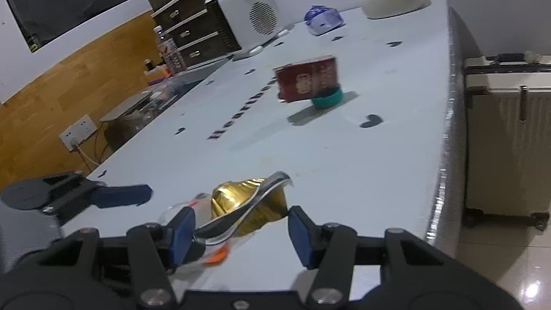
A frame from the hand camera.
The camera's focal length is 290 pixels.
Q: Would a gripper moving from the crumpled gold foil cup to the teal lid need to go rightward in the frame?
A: Yes.
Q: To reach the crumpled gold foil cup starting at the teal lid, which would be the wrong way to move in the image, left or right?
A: Right.
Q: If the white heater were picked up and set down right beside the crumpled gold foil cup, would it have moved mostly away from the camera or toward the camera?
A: Toward the camera.
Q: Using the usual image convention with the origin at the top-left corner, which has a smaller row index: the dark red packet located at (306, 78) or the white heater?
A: The white heater.
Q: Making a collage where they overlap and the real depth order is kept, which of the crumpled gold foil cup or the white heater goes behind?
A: The white heater.
